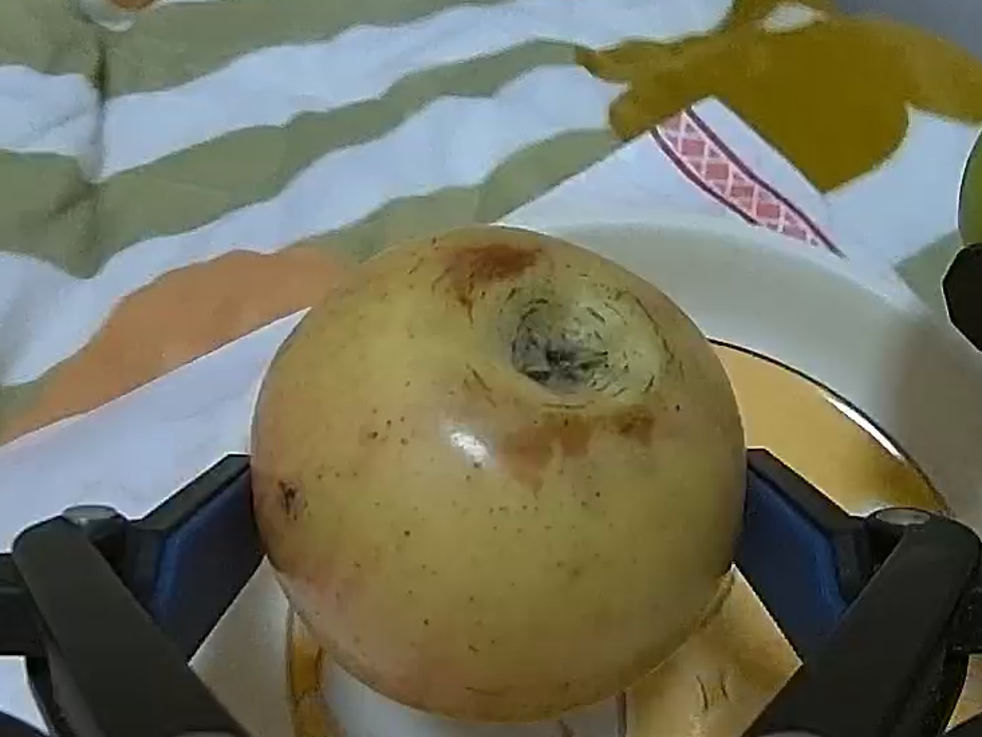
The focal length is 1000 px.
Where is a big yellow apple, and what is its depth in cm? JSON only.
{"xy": [492, 444], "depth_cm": 11.0}
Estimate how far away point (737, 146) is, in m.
0.321
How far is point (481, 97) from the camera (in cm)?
54.3
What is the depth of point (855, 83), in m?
0.478
